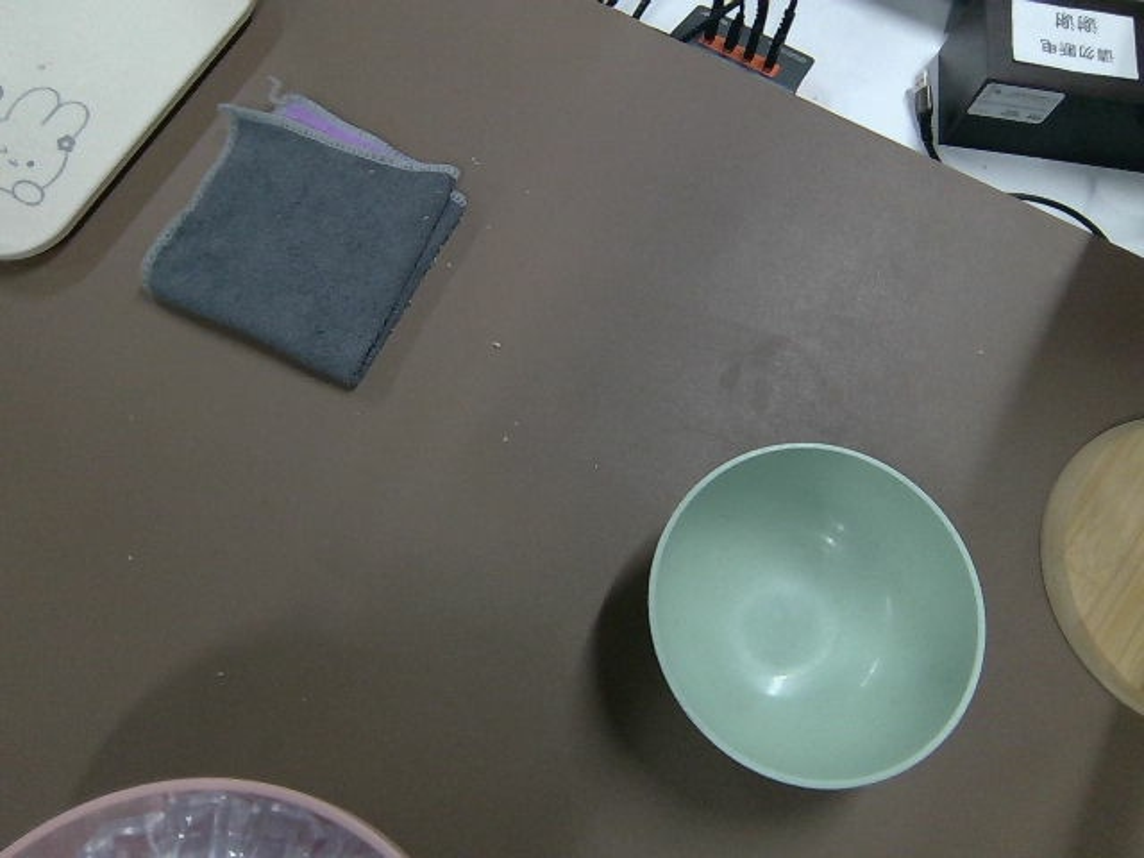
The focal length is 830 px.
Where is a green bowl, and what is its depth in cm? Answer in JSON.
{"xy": [815, 606], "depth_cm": 37.4}
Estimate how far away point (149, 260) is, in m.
0.41
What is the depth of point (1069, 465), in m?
0.40
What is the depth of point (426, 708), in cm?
36.5
